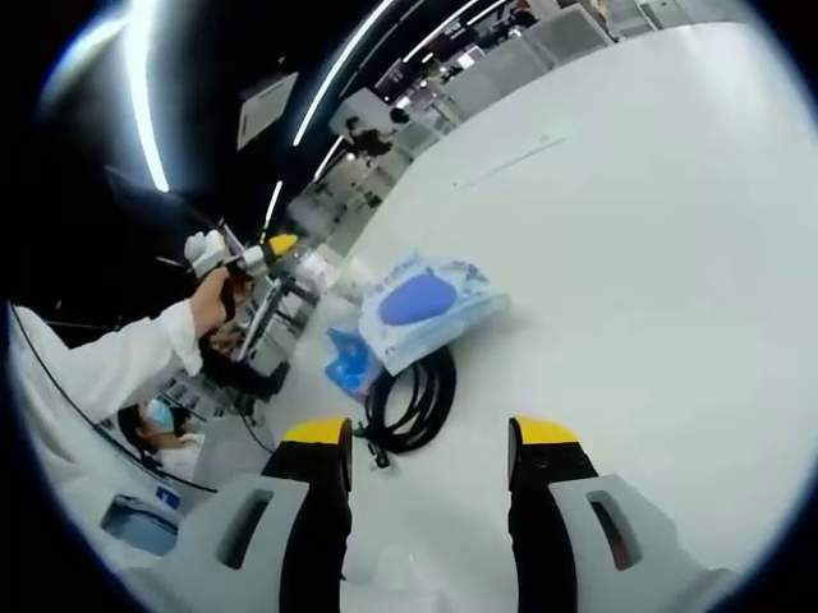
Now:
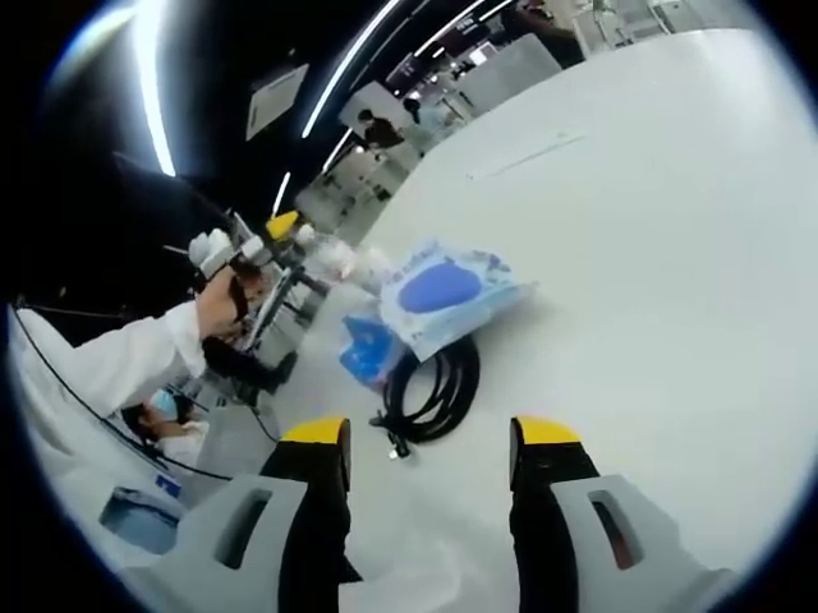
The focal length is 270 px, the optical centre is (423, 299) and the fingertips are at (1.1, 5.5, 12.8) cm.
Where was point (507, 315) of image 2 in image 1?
[482, 327]
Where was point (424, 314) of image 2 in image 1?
[401, 327]
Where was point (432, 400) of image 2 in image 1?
[410, 411]
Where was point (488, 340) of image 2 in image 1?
[464, 351]
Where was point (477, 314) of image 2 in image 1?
[450, 328]
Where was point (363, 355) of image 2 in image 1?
[346, 367]
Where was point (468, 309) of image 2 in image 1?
[442, 323]
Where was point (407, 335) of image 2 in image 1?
[381, 350]
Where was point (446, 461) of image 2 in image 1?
[425, 472]
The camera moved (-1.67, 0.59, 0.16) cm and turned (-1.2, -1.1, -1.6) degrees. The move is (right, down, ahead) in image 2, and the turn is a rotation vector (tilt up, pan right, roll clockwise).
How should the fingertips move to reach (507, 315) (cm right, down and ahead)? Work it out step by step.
Match in image 1: (482, 327)
Lens distortion: too large to triangulate
Depth by eye ≈ 22.6 cm
Right of the camera ≈ 7.3 cm
Down from the camera ≈ 1.4 cm
Offset = (right, down, depth) − fingertips = (7.3, 1.4, 22.6) − (1.1, 5.5, 12.8) = (6.2, -4.1, 9.8) cm
Between the fingers? no
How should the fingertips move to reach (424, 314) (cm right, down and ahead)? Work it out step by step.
Match in image 1: (401, 327)
Lens distortion: too large to triangulate
Depth by eye ≈ 24.2 cm
Right of the camera = (x − centre x) × depth ÷ focal length = (424 − 423) × 24.2 ÷ 270 = 0.1 cm
Down from the camera = (y − centre y) × depth ÷ focal length = (314 − 299) × 24.2 ÷ 270 = 1.3 cm
Offset = (right, down, depth) − fingertips = (0.1, 1.3, 24.2) − (1.1, 5.5, 12.8) = (-1.0, -4.2, 11.4) cm
Between the fingers? no
